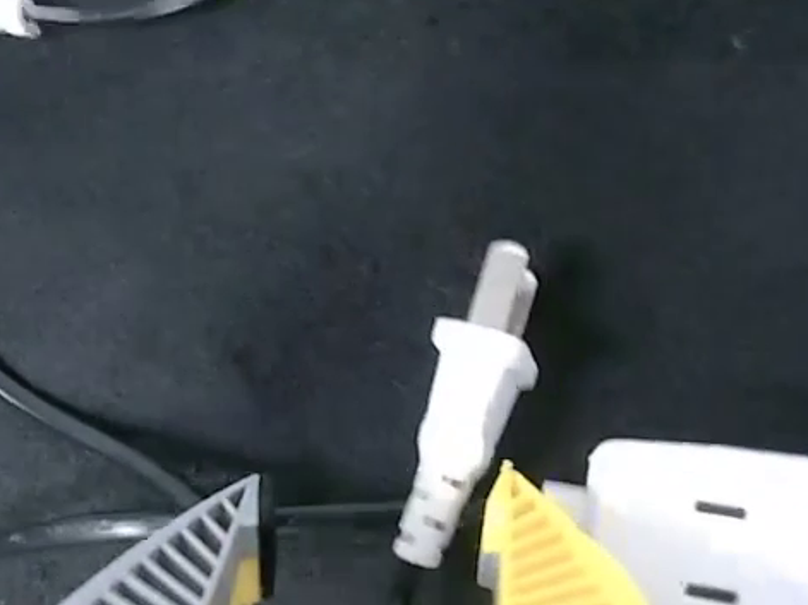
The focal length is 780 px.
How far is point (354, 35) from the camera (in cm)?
15.6
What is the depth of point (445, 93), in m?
0.150
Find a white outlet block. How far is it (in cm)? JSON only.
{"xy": [738, 561], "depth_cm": 11.2}
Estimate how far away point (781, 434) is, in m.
0.128
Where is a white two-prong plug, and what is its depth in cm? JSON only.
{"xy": [472, 407], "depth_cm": 12.9}
